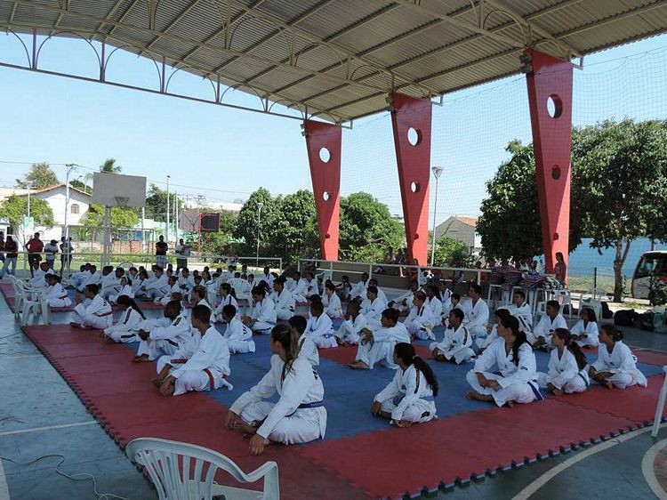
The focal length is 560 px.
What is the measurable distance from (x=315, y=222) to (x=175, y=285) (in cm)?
1632

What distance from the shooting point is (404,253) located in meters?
18.6

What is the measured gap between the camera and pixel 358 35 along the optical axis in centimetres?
1439

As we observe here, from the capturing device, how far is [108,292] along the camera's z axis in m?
12.2

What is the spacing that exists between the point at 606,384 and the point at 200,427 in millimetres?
4786

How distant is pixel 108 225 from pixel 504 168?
40.1ft

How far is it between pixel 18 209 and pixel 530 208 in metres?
32.6

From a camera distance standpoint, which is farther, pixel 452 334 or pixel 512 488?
pixel 452 334

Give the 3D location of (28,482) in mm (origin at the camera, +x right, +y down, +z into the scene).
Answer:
(-1914, 1461, 3490)

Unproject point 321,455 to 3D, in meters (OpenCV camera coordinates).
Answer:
(-0.09, 1.50, 4.04)

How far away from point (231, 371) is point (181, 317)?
88 cm

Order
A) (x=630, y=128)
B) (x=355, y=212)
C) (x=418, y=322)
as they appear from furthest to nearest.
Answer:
(x=355, y=212), (x=630, y=128), (x=418, y=322)

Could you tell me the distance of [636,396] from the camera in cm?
629

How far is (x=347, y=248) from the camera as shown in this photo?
27547 mm

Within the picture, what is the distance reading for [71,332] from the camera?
863 centimetres

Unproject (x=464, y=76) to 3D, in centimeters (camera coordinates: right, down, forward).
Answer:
(367, -486, 1552)

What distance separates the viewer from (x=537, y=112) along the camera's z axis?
12789 mm

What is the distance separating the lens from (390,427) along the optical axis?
15.6 ft

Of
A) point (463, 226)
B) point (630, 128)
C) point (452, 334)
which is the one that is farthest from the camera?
point (463, 226)

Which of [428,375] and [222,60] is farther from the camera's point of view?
[222,60]

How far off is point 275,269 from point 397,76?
1372cm

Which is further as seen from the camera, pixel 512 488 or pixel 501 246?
pixel 501 246

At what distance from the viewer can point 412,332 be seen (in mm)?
9633
